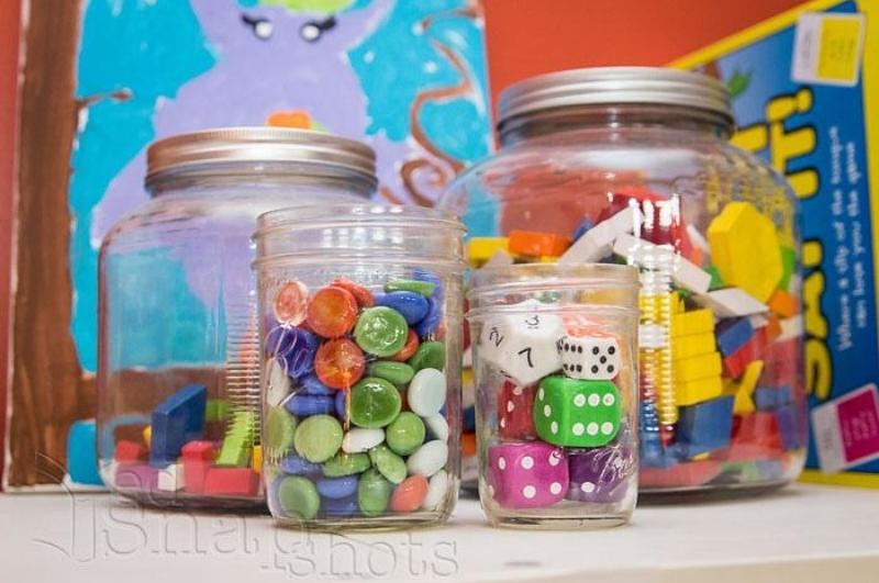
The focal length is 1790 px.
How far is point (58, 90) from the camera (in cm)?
91.4
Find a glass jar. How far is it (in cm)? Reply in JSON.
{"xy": [681, 248], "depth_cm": 78.6}
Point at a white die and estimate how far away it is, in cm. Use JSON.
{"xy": [523, 344], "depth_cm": 69.3}
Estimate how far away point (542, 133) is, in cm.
84.5
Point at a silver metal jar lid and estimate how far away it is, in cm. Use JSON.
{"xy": [258, 149], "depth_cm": 79.3}
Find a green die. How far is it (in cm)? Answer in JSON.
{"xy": [577, 412], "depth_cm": 67.8}
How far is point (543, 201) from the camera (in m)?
0.819
